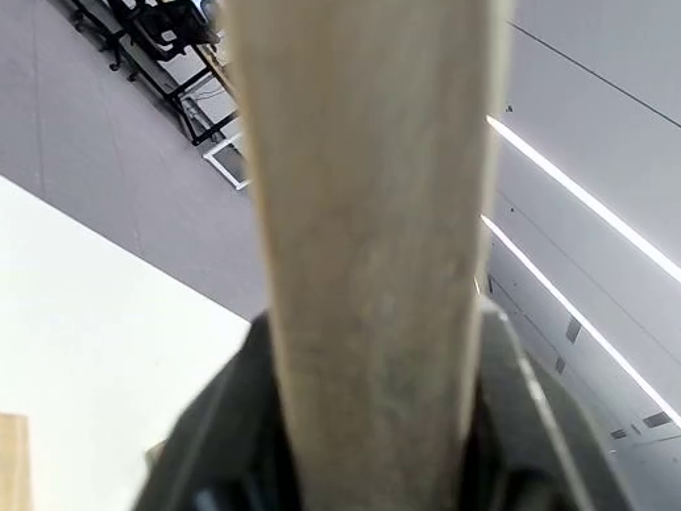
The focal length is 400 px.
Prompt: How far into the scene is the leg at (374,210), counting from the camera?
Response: The camera is 0.047m from the leg at (374,210).

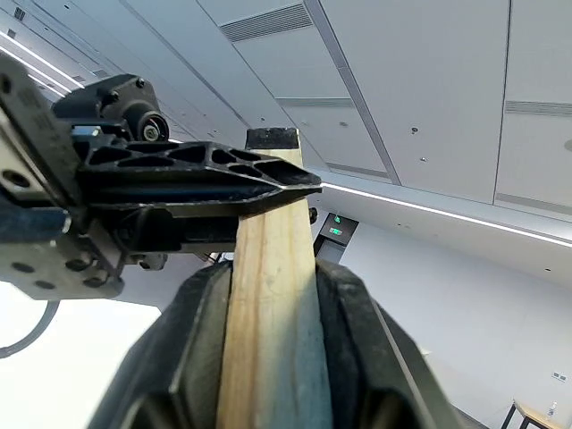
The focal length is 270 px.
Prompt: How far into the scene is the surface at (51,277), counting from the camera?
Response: The camera is 0.098m from the surface at (51,277).

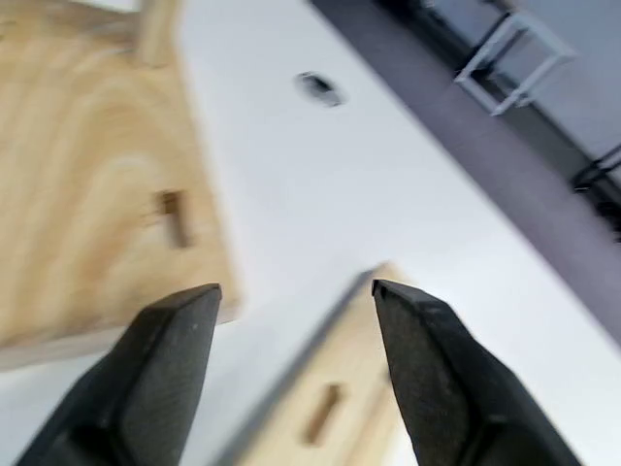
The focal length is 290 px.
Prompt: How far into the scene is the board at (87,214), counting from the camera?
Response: The camera is 0.143m from the board at (87,214).

